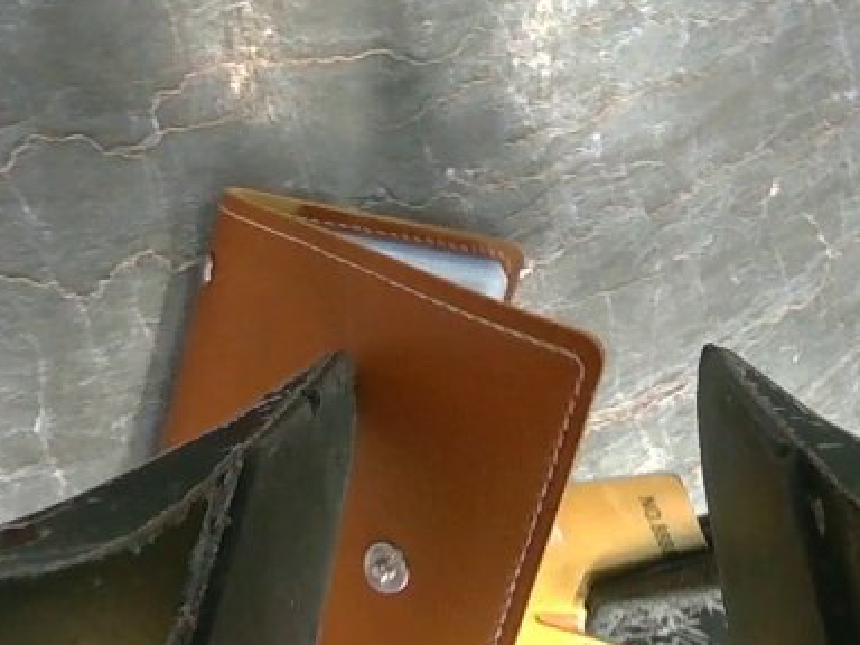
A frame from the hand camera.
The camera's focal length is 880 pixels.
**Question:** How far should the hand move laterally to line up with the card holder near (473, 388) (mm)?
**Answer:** Left by 7 millimeters

